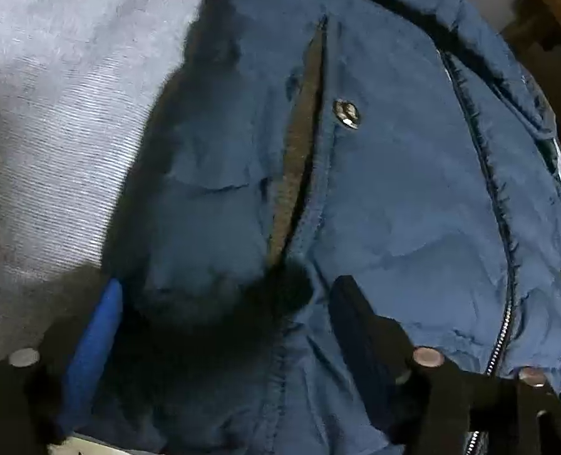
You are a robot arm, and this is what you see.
Q1. Quick one: depth of the point at column 396, row 143 (centimeters)?
A1. 19.4 cm

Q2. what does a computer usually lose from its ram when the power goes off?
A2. whatever data was stored in it

Q3. The zip at column 504, row 229 is how far from the jacket at column 380, row 154 (centimeters)?
A3. 13.1 cm

Q4. Which is nearer in depth, the zip at column 504, row 229 or the point at column 39, row 60?
A4. the point at column 39, row 60

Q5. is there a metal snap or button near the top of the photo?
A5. yes, there is

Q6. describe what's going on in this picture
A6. a dark blue jacket is lying on a silvery grey fabric surface, with a long zip on the right and an opening showing brown lining near the middle. the dark fingers of a gripper reach in from the bottom edge, and they cast shadows over the jacket.

Q7. Find the depth of the jacket at column 380, row 154. In centimeters, please.
A7. 18.2 cm

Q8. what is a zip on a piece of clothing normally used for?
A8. it's used to fasten two edges of fabric together and open them again.

